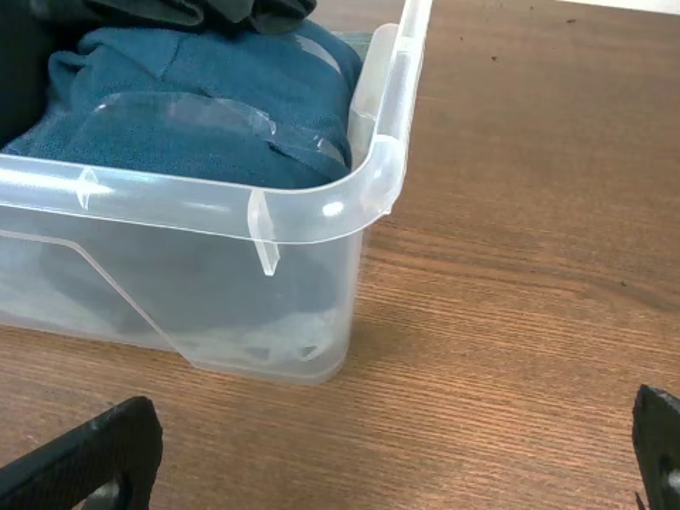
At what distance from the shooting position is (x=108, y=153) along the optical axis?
0.17m

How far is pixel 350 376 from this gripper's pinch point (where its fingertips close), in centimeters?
13.2

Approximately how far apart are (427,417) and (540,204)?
16.7 centimetres

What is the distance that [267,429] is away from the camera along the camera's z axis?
0.21 metres

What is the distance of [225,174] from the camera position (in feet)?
0.56

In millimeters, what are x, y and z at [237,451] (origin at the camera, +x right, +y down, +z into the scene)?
(-44, 85, 204)

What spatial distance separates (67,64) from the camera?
0.691 feet

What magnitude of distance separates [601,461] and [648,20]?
50.2 centimetres

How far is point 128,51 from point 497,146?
0.25 m

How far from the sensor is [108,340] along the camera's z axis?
9.41 inches

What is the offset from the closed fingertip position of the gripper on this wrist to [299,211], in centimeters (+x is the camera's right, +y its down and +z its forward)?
(-1.7, -4.5, 2.1)

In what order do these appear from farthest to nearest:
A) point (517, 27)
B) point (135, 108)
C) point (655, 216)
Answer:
1. point (517, 27)
2. point (655, 216)
3. point (135, 108)

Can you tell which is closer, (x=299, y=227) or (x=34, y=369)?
(x=299, y=227)

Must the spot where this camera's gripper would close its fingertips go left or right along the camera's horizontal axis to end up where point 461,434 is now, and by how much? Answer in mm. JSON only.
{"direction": "right", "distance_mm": 48}

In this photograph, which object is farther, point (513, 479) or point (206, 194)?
point (513, 479)

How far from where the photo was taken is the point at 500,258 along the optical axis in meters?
0.27

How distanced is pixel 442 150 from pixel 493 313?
0.14 metres

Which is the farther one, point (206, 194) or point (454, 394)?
point (454, 394)

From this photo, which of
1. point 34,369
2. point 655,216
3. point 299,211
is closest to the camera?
point 299,211

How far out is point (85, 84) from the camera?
0.20 metres

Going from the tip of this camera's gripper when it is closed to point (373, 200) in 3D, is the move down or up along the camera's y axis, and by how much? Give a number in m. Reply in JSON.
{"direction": "up", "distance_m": 0.048}

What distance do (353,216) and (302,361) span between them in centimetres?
11.2

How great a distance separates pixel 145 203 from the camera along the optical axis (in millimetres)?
119

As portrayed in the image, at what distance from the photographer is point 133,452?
0.301ft

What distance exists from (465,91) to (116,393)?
1.096ft

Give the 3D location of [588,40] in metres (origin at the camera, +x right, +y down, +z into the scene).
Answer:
(0.254, -0.219, 0.445)

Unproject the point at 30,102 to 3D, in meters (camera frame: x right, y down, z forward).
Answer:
(-0.134, -0.066, 0.210)
